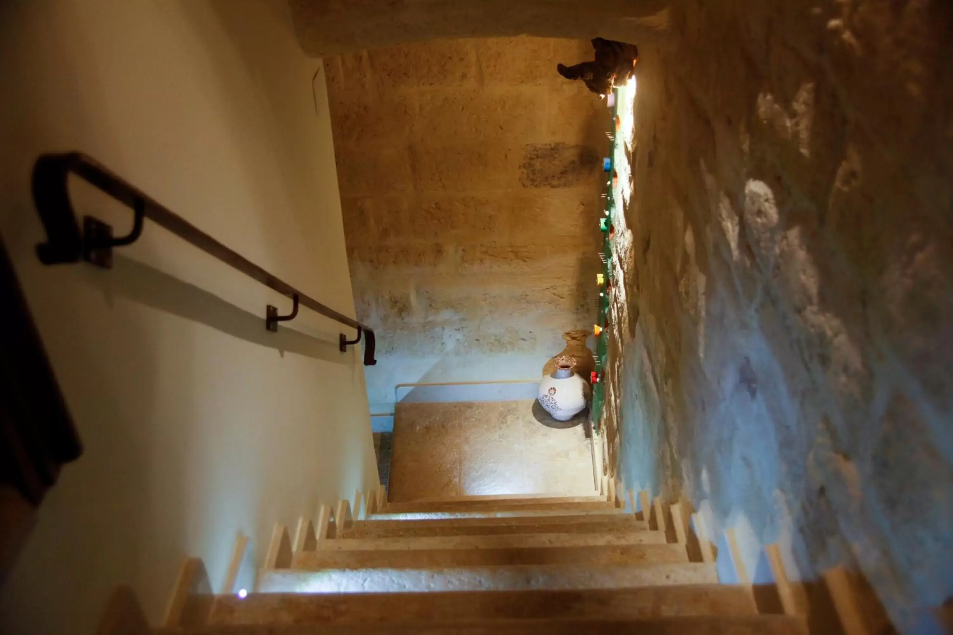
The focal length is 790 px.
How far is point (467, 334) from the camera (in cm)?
451.1
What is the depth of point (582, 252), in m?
4.137
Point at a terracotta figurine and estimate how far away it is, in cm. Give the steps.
Position in the image: (604, 66)
Opposite edges: (566, 78), (638, 53)
Apparent size = √((638 - 566)² + (78 - 53)²) = 76 px
True size ≈ 25.4 cm
Depth = focal length × true size / apparent size = 790 × 25.4 / 76 = 264.0 cm
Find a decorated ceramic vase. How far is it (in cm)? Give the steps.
Position in the image: (562, 390)
Opposite edges: (561, 420), (563, 355)
Apparent size = √((563 - 561)² + (420 - 355)²) = 65 px
True size ≈ 36.1 cm
Depth = focal length × true size / apparent size = 790 × 36.1 / 65 = 438.8 cm
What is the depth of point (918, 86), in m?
1.178
